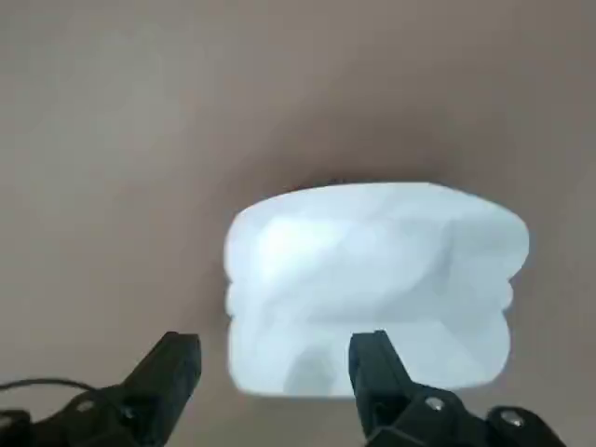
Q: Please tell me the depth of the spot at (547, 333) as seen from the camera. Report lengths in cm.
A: Roughly 23.7 cm
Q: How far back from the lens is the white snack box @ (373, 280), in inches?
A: Roughly 7.3 in
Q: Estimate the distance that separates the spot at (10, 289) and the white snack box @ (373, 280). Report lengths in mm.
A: Roughly 196 mm
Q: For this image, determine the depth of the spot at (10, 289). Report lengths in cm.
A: Roughly 19.5 cm
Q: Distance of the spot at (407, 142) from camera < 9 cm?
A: No
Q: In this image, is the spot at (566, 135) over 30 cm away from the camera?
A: No
